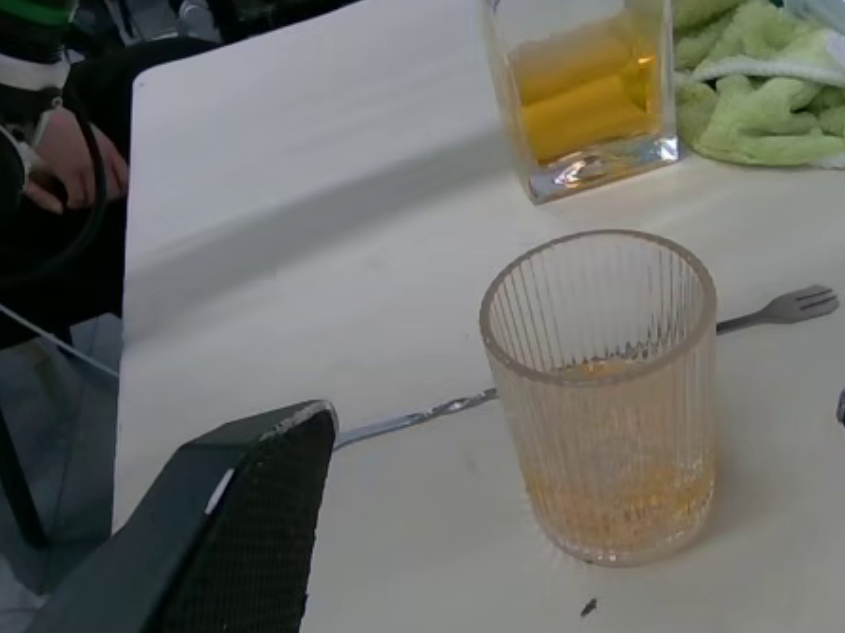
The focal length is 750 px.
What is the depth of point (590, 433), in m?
0.21
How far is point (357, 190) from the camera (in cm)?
46.5
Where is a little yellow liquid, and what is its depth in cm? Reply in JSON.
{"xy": [588, 86], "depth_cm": 38.7}
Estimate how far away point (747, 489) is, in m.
0.27
